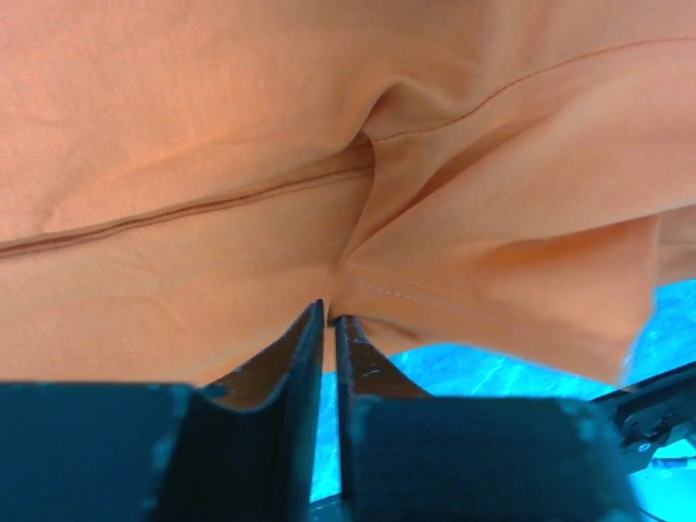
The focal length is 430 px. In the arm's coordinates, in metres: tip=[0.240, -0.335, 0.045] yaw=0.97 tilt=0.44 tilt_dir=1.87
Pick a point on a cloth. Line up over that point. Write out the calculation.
Cloth: at (468, 173)
Spot straight below the gripper: (310, 267)
Error right in the picture ≈ 0.057 m
Error up in the picture ≈ 0.040 m
Picture right, in the arm's axes = (cos(yaw), sin(yaw)) = (cos(0.97), sin(0.97)) = (0.565, 0.825)
Picture up, in the arm's axes = (-sin(yaw), cos(yaw)) = (-0.825, 0.565)
Move = error right · picture right + error up · picture up = 0.057 · (0.565, 0.825) + 0.040 · (-0.825, 0.565) = (-0.001, 0.070) m
Goal = tip + move = (0.240, -0.335) + (-0.001, 0.070) = (0.239, -0.265) m
Distance to move = √((-0.001)² + 0.070²) = 0.070 m
Lined up to begin with (within 0.02 m)? 0.070 ≥ 0.02, so no
